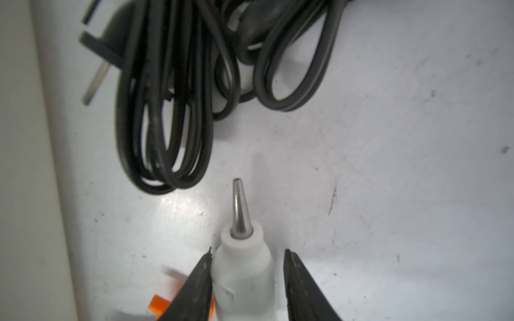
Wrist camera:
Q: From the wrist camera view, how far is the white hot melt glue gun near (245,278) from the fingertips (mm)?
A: Around 19 mm.
